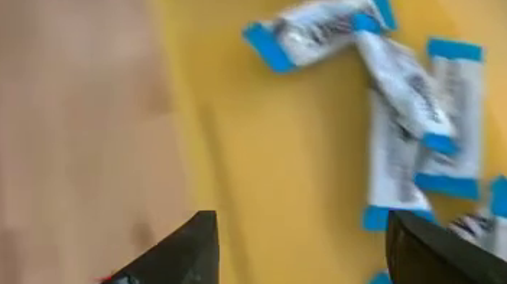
Question: Find the left/right offset of the yellow bin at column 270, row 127 relative to the tips of the gripper.
Answer: left 1.1 centimeters

Question: Still short of the yellow bin after the jaws advance 8.2 centimeters straight ahead? Write 1 for yes and 0 for no.
Answer: 1

